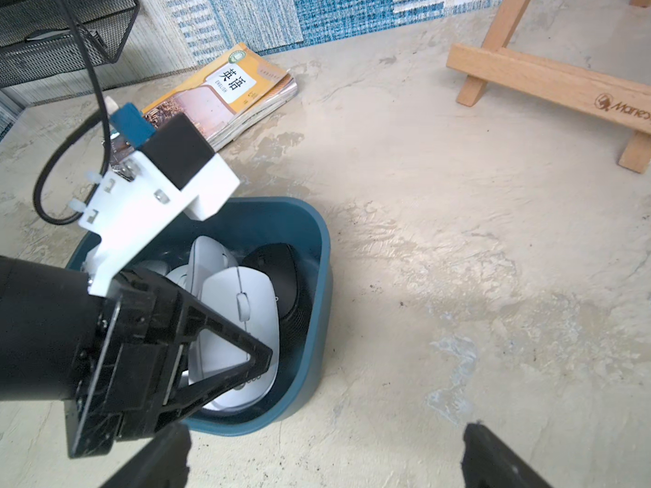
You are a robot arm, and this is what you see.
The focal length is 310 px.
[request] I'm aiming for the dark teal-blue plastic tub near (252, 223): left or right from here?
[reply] Left
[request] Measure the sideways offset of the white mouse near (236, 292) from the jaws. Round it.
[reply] 6 centimetres left
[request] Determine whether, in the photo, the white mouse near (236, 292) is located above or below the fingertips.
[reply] Above
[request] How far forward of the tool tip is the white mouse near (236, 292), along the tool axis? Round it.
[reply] 12 centimetres
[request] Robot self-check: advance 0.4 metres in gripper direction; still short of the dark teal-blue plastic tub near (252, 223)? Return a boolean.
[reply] False
